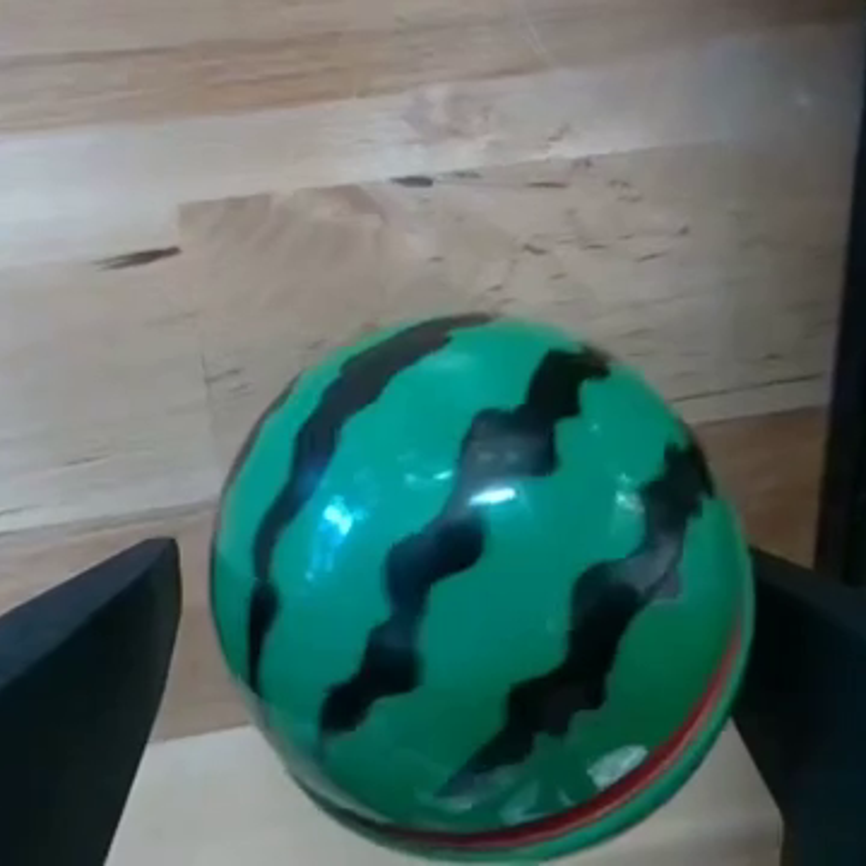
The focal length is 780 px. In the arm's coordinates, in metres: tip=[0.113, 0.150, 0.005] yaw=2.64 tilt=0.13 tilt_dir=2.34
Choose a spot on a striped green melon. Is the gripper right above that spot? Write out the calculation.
Striped green melon: pixel (482, 573)
Where the gripper would land: (449, 569)
Gap right in the picture ≈ -0.006 m (as if seen from straight overhead; perspective puts the point's pixel right of the landing spot)
Gap up in the picture ≈ 0.022 m
Picture right, in the arm's axes = (cos(yaw), sin(yaw)) = (cos(2.64), sin(2.64)) = (-0.877, 0.481)
Picture up, in the arm's axes = (-sin(yaw), cos(yaw)) = (-0.481, -0.877)
Move = gap right × picture right + gap up × picture up = -0.006 × (-0.877, 0.481) + 0.022 × (-0.481, -0.877) = (-0.005, -0.022) m
Goal = tip + move = (0.113, 0.150) + (-0.005, -0.022) = (0.108, 0.128) m
Length of the move = √((-0.005)² + (-0.022)²) = 0.023 m
Lined up (within 0.02 m)? 0.023 ≥ 0.02, so no
